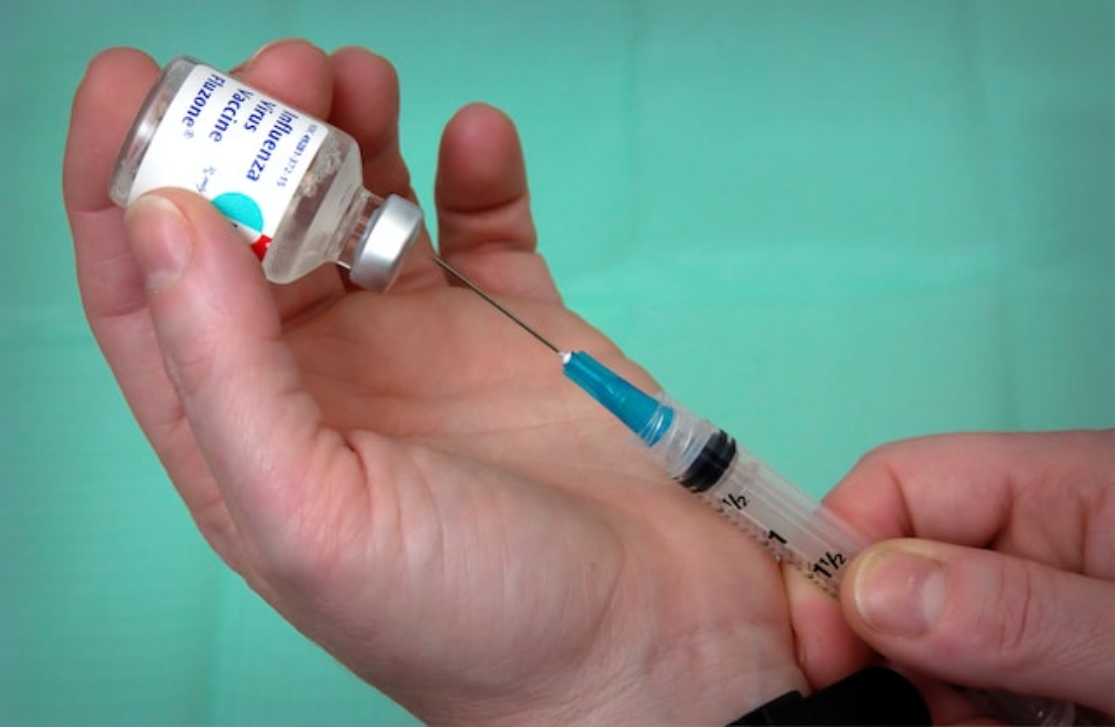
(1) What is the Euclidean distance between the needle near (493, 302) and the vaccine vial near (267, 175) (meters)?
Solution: 0.043 m
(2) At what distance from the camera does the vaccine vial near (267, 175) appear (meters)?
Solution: 0.211 m
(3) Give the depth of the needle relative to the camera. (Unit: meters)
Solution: 0.238 m
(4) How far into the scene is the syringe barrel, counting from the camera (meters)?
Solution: 0.244 m
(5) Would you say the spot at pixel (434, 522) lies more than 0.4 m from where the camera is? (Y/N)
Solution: N
